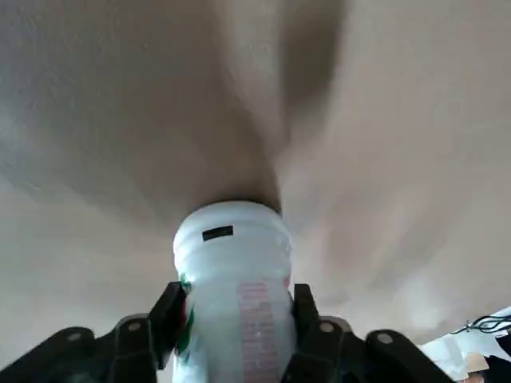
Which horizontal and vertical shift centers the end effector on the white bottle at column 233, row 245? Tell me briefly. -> Move the gripper 0.2 cm left and 3.1 cm up.
